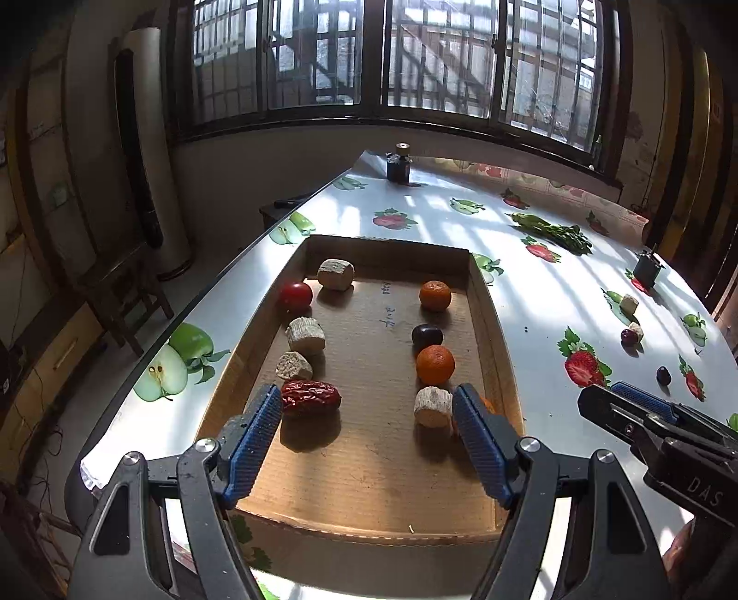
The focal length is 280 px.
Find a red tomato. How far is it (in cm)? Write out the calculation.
Position in the image: (295, 297)
Edge pixels: (279, 297), (312, 297)
Apparent size = 312 - 279 = 33 px
True size ≈ 3.2 cm
Depth = focal length × true size / apparent size = 280 × 3.2 / 33 = 27.2 cm
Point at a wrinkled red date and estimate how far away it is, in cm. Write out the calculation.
Position in the image: (300, 396)
Edge pixels: (310, 380), (312, 414)
Apparent size = √((312 - 310)² + (414 - 380)²) = 34 px
True size ≈ 2.3 cm
Depth = focal length × true size / apparent size = 280 × 2.3 / 34 = 18.9 cm
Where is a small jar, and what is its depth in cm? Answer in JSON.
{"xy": [398, 161], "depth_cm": 60.6}
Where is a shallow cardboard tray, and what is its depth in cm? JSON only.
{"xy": [362, 473], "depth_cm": 16.6}
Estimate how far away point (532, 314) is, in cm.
29.3
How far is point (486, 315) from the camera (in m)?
0.253
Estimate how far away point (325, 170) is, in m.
1.306
